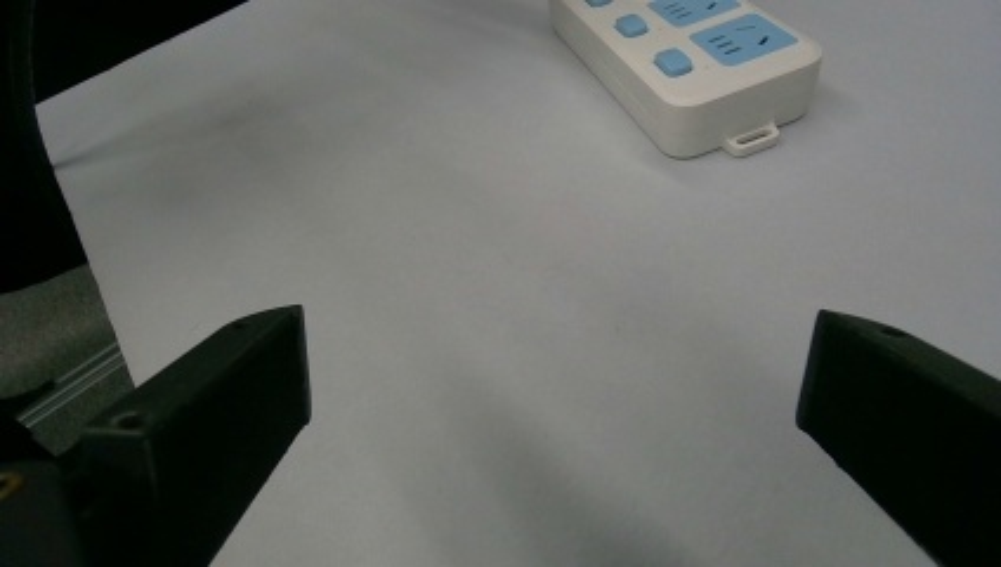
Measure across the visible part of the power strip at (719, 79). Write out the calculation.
Actual span ≈ 9.8 cm
Edges: (600, 79), (815, 79)
Span in the image = 815 − 600 = 215 px
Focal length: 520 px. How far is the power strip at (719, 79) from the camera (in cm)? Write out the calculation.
Depth = focal length × actual span / span in the image = 520 × 9.8 / 215 = 23.7 cm
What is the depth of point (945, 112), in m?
0.21
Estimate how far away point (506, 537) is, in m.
0.15
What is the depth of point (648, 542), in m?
0.14
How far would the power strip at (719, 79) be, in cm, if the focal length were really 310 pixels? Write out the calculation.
Depth = focal length × actual span / span in the image = 310 × 9.8 / 215 = 14.1 cm
